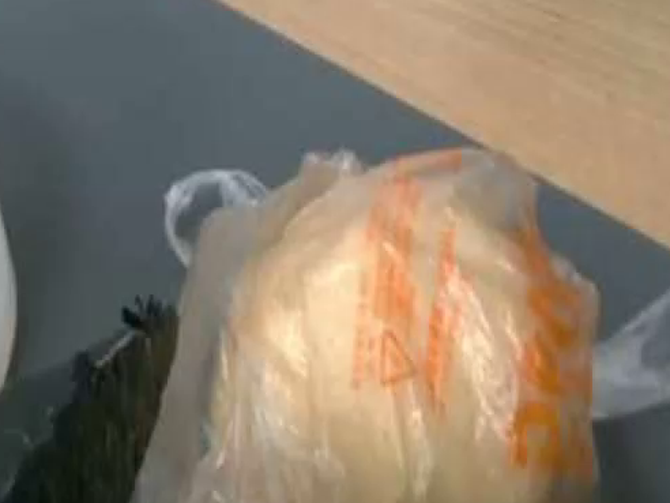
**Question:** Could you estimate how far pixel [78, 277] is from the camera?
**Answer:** It's 8.1 inches away.

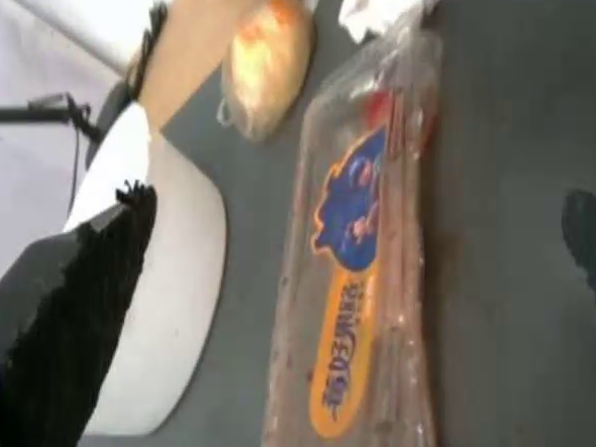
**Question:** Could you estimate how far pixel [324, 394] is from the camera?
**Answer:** It's 9.3 inches away.

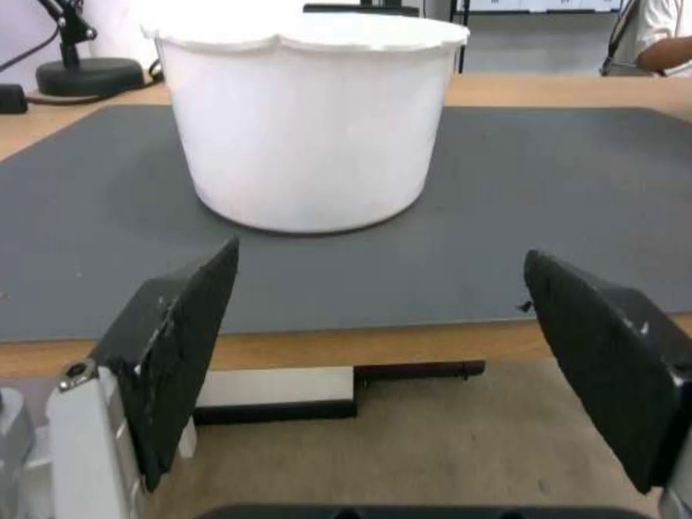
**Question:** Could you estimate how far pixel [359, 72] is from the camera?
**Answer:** It's 8.3 inches away.

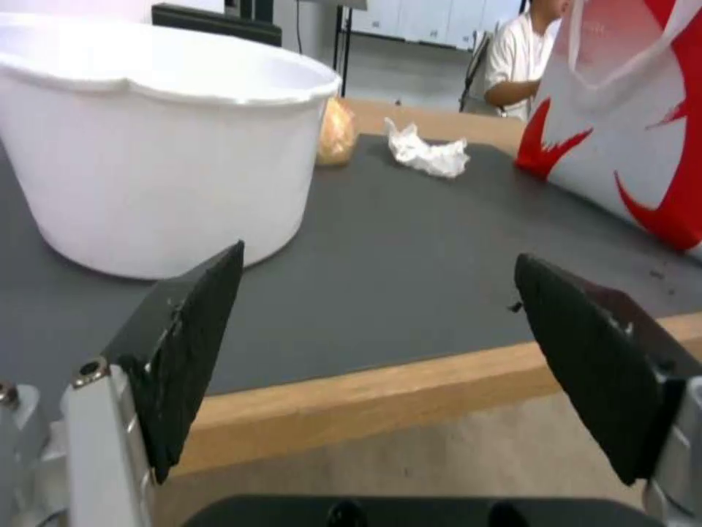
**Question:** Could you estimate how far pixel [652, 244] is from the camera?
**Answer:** It's 15.2 inches away.

